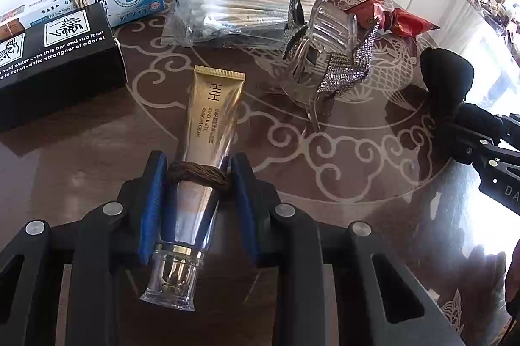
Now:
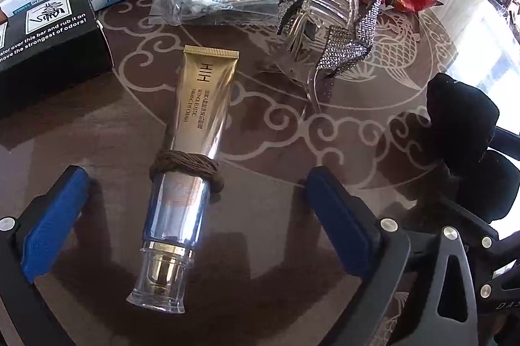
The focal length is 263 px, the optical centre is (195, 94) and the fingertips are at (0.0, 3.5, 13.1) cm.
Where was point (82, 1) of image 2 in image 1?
[99, 19]
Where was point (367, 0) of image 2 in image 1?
[366, 26]
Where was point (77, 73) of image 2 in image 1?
[93, 87]
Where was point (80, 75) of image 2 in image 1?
[97, 89]
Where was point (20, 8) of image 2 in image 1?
[37, 21]
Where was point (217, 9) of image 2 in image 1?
[226, 33]
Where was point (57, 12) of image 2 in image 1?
[76, 27]
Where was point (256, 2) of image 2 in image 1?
[262, 28]
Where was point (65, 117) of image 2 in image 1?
[78, 128]
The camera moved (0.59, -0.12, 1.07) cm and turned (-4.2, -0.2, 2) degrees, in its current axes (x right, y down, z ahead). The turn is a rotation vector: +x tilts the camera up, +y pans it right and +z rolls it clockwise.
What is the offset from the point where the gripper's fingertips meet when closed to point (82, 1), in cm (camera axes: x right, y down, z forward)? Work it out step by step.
In image 1: (99, 19)
Lens distortion: too large to triangulate
Estimated depth ≈ 14.0 cm
Right of the camera ≈ -6.8 cm
Down from the camera ≈ -5.6 cm
From the fingertips = (right, down, depth) - fingertips = (-6.8, -5.6, 14.0) - (0.0, 3.5, 13.1) = (-6.8, -9.1, 0.9) cm
Between the fingers? no
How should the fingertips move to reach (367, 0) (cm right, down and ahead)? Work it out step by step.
In image 1: (366, 26)
Lens distortion: too large to triangulate
Estimated depth ≈ 19.0 cm
Right of the camera ≈ 15.5 cm
Down from the camera ≈ -8.6 cm
From the fingertips = (right, down, depth) - fingertips = (15.5, -8.6, 19.0) - (0.0, 3.5, 13.1) = (15.5, -12.1, 5.9) cm
Between the fingers? no
